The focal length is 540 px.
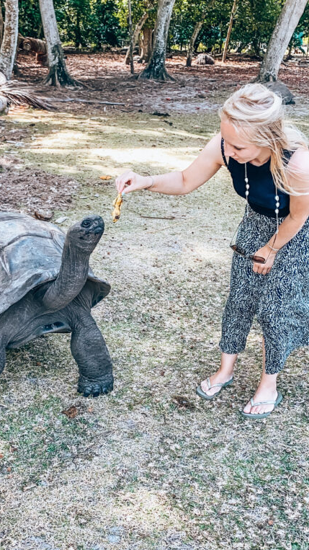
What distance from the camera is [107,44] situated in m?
20.4

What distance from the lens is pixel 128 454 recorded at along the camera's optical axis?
7.47ft

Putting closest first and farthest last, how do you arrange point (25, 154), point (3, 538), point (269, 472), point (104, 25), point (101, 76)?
1. point (3, 538)
2. point (269, 472)
3. point (25, 154)
4. point (101, 76)
5. point (104, 25)

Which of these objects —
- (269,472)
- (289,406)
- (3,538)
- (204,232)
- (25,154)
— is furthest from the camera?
(25,154)

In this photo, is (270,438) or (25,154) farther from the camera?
(25,154)

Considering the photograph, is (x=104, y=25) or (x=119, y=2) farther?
(x=104, y=25)

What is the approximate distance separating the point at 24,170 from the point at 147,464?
14.3ft

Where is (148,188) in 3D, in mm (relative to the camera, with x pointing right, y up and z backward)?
(-26, 376, -2357)

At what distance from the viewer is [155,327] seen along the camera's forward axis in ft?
10.7

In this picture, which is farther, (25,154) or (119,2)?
(119,2)

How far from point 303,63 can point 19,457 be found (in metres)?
21.2

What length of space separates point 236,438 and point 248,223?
954 millimetres

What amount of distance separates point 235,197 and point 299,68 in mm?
15140

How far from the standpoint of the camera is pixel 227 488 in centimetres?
212

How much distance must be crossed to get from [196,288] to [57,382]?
4.47ft

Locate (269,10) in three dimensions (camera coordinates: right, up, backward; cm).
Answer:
(331, 764, -1591)

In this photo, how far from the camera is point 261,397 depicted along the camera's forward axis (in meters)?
2.55

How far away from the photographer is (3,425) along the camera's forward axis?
7.83 feet

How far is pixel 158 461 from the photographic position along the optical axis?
2246 millimetres

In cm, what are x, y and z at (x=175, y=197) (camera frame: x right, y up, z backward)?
(21, 79, -553)

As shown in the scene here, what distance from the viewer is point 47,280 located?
91.8 inches

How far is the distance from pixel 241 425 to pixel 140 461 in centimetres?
52

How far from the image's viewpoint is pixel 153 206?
17.1 ft
